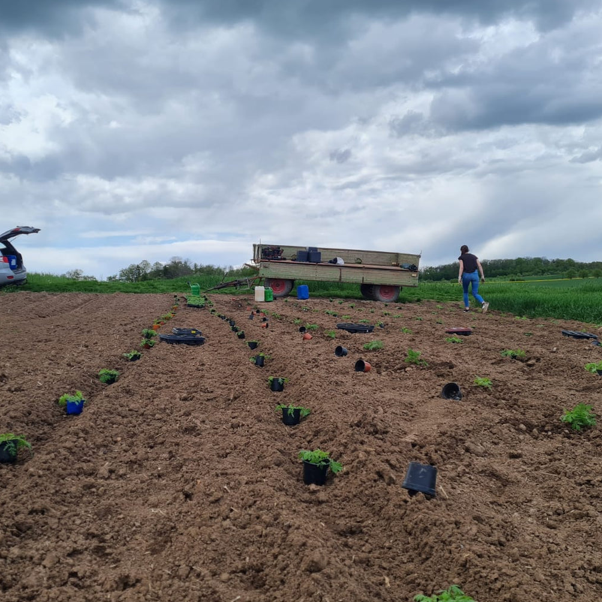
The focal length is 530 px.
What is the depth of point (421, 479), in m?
3.646
